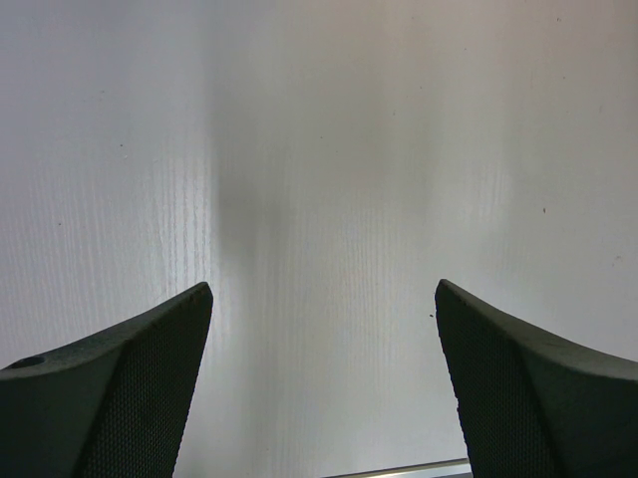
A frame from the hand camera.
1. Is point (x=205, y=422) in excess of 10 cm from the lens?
Yes.
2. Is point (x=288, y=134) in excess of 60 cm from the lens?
No.
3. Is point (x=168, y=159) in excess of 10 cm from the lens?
Yes.
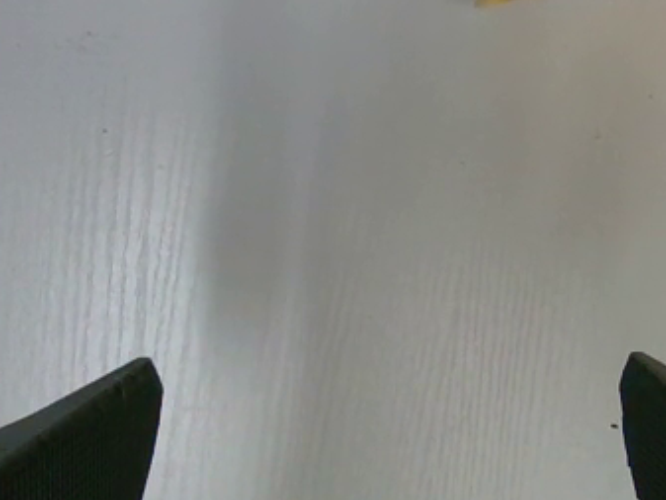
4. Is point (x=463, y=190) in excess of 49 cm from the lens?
No.
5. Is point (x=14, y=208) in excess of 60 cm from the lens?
No.
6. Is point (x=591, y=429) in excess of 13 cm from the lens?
Yes.
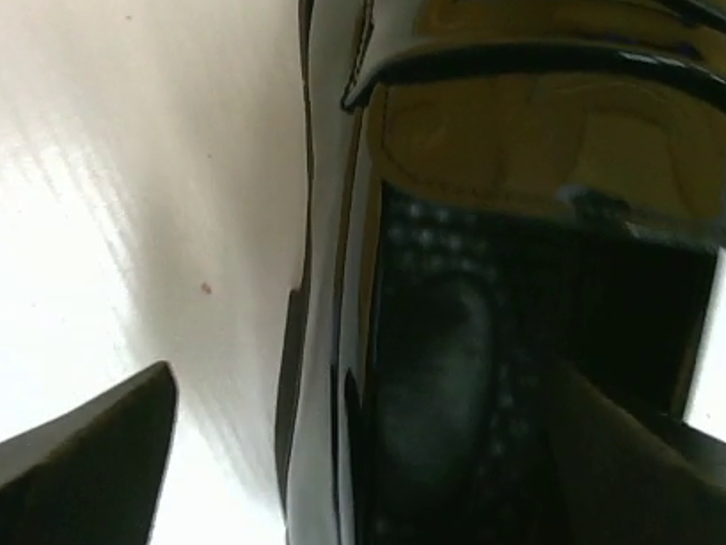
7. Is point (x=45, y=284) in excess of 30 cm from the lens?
No.
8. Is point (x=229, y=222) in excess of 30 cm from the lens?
No.
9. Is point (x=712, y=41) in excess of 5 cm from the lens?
Yes.
